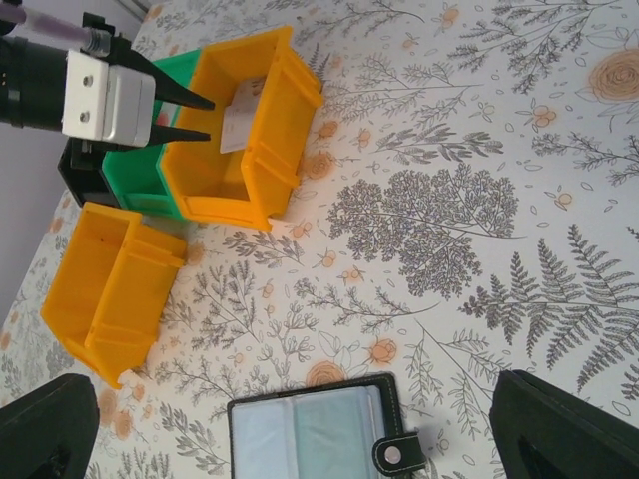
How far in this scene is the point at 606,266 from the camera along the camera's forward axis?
10.65 inches

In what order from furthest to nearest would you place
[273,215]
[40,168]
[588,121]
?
[40,168] → [273,215] → [588,121]

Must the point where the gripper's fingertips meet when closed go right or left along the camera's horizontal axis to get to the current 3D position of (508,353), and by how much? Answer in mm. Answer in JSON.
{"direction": "right", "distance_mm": 126}

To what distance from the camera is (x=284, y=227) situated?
0.416m

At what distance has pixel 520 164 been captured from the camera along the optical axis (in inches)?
12.50

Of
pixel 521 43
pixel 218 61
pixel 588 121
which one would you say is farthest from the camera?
pixel 218 61

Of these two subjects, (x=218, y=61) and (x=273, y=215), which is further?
(x=218, y=61)

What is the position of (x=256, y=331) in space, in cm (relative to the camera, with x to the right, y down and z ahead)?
(-5.9, 8.5, 39.3)

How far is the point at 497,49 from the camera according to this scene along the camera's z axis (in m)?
0.357

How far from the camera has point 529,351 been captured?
0.276m

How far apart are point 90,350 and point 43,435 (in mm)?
371

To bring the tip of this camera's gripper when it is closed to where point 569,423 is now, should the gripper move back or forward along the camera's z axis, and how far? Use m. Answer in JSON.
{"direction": "back", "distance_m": 0.022}

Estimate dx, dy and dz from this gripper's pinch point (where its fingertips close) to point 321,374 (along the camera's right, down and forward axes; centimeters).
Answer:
(0.6, 7.4, 25.1)

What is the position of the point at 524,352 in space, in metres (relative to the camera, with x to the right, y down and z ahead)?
(0.129, 0.071, 0.278)

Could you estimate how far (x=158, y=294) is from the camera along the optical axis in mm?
459

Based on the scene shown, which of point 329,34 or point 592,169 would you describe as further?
point 329,34

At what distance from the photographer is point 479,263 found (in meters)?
0.310

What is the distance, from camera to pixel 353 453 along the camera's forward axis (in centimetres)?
30.0

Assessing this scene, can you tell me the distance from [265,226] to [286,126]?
0.096 metres

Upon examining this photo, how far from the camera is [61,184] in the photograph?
737 millimetres

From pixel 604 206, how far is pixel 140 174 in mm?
476

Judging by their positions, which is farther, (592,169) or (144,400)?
(144,400)

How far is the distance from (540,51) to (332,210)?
0.202 m

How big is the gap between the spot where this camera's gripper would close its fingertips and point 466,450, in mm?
229

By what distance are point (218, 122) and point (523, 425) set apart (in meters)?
0.436

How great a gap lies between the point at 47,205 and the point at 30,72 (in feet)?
1.822

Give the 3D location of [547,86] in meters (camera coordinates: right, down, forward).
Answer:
(0.167, -0.112, 0.325)
